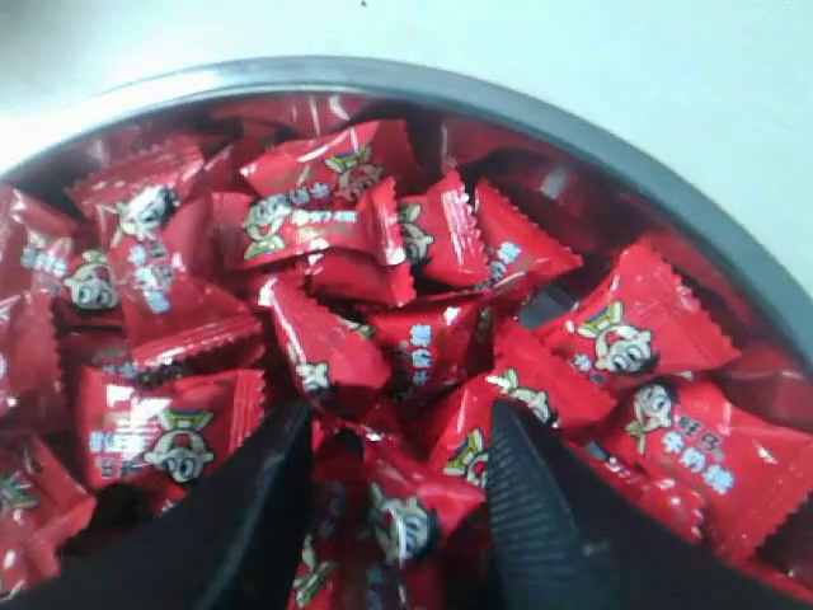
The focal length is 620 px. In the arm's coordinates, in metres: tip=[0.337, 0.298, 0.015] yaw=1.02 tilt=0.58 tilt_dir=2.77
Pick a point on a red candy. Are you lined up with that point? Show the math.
Red candy: pixel (639, 329)
Where the gripper would land: (402, 443)
Gap right in the image: about 0.047 m
Gap up in the image: about 0.023 m
Image right, in the arm's axes = (cos(yaw), sin(yaw)) = (cos(1.02), sin(1.02)) = (0.523, 0.852)
Image up, in the arm's axes = (-sin(yaw), cos(yaw)) = (-0.852, 0.523)
Move = gap right * image right + gap up * image up = 0.047 * (0.523, 0.852) + 0.023 * (-0.852, 0.523) = (0.005, 0.052) m
Goal = tip + move = (0.337, 0.298) + (0.005, 0.052) = (0.342, 0.350) m
Distance to move = sqrt(0.005^2 + 0.052^2) = 0.052 m
Lined up (within 0.02 m)? 0.052 >= 0.02, so no
